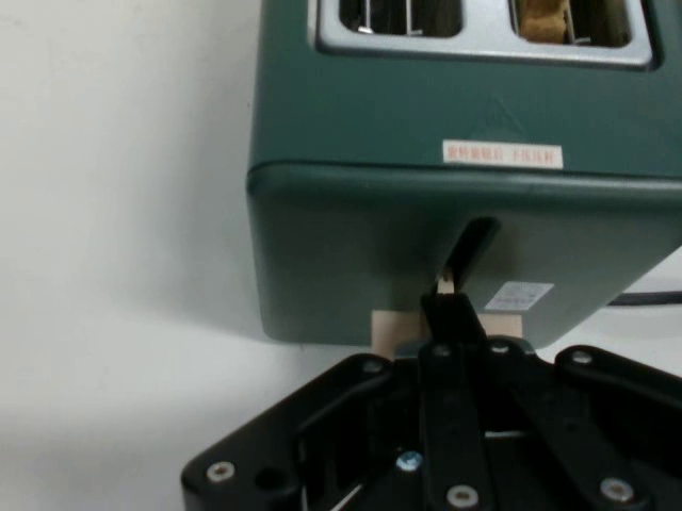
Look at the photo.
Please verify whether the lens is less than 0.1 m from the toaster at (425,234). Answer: Nope.
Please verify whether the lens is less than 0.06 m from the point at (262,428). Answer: Nope.
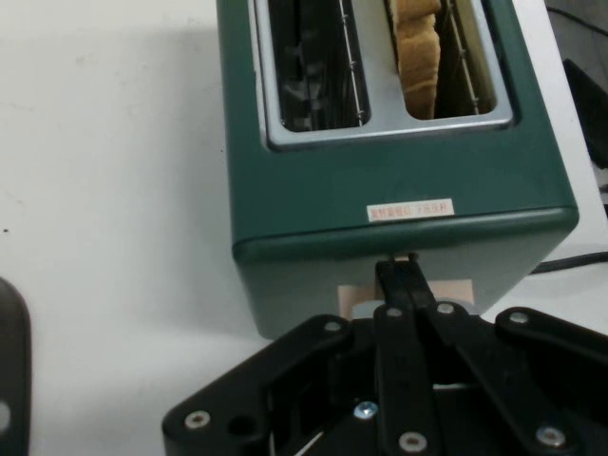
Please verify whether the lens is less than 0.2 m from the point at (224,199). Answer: Nope.
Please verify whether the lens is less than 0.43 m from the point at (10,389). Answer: Yep.
